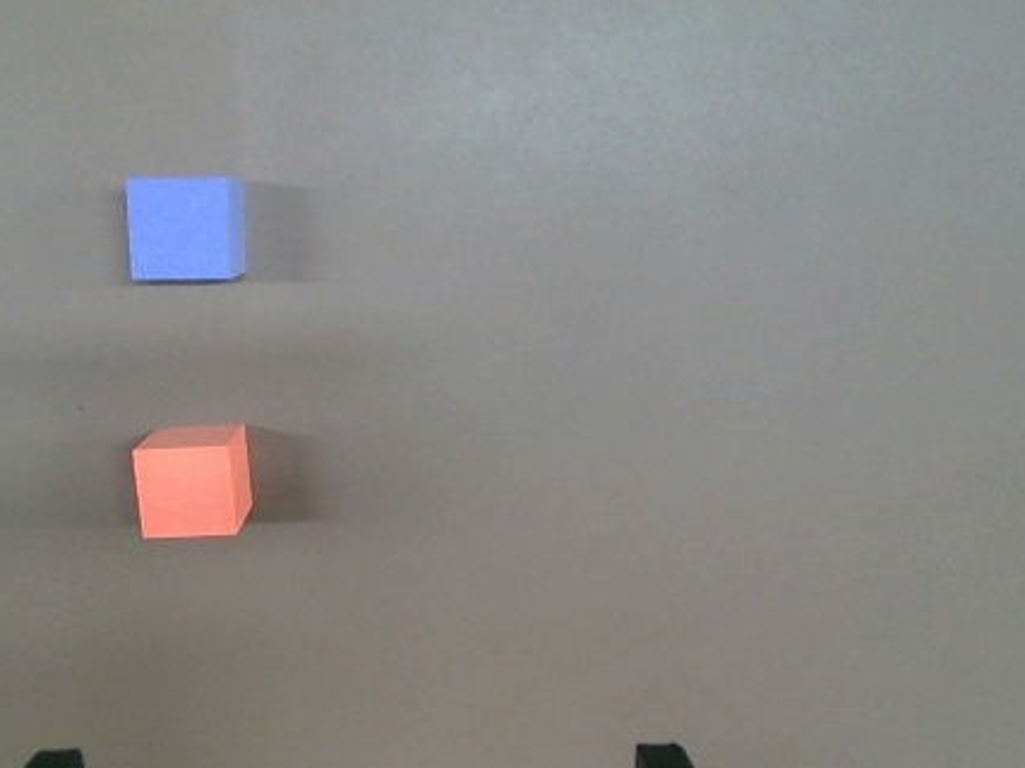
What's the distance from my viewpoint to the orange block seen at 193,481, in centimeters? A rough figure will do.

I'd estimate 59 cm.

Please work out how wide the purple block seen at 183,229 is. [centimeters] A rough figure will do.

About 7 cm across.

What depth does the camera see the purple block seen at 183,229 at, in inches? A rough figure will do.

I'd say 22 in.

